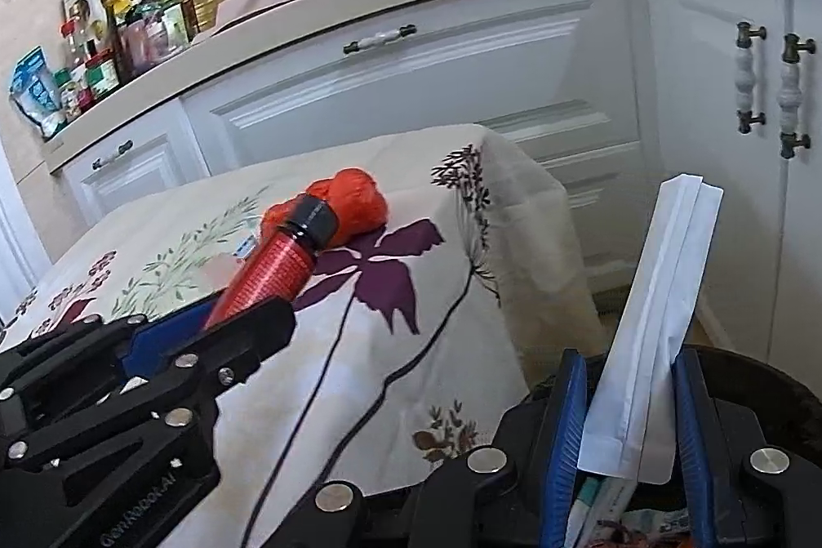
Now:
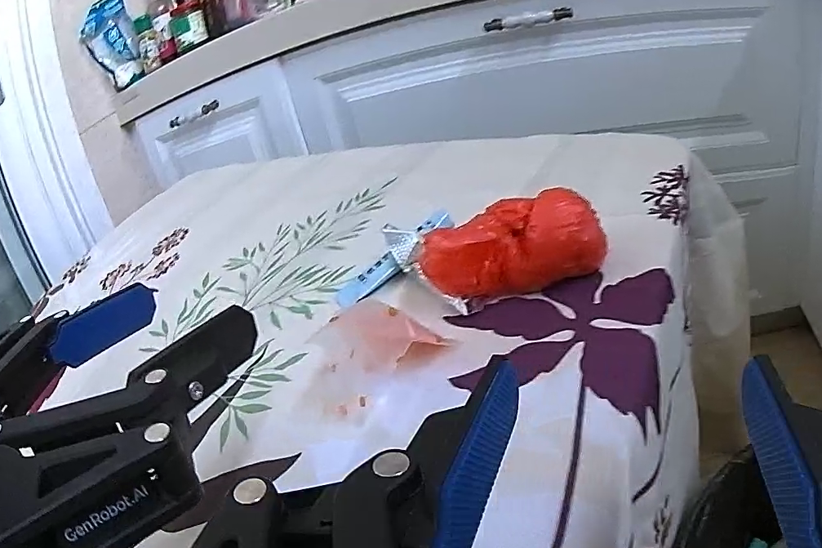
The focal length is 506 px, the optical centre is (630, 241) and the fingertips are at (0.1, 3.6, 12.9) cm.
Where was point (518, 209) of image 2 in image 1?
[322, 187]
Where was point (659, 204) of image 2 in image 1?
[442, 175]
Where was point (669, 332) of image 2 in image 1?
[437, 266]
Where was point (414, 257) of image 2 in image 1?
[263, 235]
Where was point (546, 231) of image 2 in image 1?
[338, 199]
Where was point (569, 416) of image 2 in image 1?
[340, 315]
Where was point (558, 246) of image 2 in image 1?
[346, 208]
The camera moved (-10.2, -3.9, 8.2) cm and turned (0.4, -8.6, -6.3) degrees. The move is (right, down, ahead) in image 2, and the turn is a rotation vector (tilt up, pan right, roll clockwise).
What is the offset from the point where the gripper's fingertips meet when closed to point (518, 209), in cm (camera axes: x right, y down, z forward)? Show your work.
In image 1: (322, 187)
Lens distortion: too large to triangulate
Depth by eye: about 24.1 cm
Right of the camera = (x - centre x) * depth / focal length = (518 - 630) * 24.1 / 506 = -5.3 cm
Down from the camera = (y - centre y) * depth / focal length = (209 - 241) * 24.1 / 506 = -1.5 cm
From the fingertips = (right, down, depth) - fingertips = (-5.3, -1.5, 24.1) - (0.1, 3.6, 12.9) = (-5.4, -5.1, 11.2) cm
Between the fingers? no
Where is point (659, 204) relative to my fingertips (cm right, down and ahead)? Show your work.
In image 1: (442, 175)
Lens distortion: too large to triangulate
Depth by eye: about 31.4 cm
Right of the camera = (x - centre x) * depth / focal length = (659 - 630) * 31.4 / 506 = 1.8 cm
Down from the camera = (y - centre y) * depth / focal length = (204 - 241) * 31.4 / 506 = -2.3 cm
From the fingertips = (right, down, depth) - fingertips = (1.8, -2.3, 31.4) - (0.1, 3.6, 12.9) = (1.7, -5.9, 18.5) cm
Between the fingers? no
